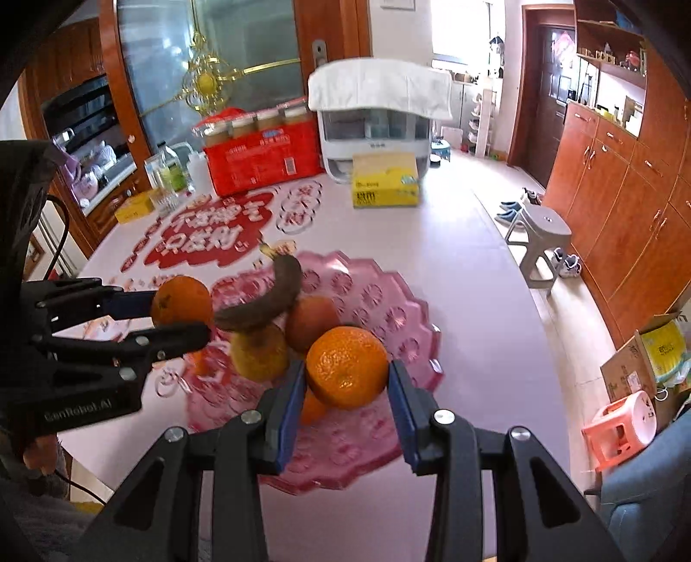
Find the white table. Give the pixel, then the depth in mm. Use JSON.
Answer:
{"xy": [454, 260], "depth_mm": 407}

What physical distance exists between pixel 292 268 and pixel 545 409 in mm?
363

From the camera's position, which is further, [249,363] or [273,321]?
[273,321]

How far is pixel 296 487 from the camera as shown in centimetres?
16.7

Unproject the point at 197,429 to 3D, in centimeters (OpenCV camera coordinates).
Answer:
(-14.1, 12.4, 19.8)

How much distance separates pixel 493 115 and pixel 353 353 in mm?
3382

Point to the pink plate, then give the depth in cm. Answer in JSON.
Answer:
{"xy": [389, 303], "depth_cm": 30.3}

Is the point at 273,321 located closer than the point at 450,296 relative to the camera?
Yes

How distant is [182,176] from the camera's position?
662 mm

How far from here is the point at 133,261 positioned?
0.494 m

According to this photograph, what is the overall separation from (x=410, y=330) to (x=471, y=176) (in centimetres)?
244.0

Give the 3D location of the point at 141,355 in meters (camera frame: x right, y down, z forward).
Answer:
(-0.094, 0.026, 0.092)

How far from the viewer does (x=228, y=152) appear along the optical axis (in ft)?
1.727

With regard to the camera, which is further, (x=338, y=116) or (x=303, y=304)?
(x=338, y=116)

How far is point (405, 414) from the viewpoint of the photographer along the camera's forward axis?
8.2 cm

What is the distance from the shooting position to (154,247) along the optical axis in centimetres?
51.8

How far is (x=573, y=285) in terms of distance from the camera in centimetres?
123.3

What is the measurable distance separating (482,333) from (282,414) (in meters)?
0.314

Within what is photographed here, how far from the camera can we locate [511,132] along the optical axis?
215.8 cm
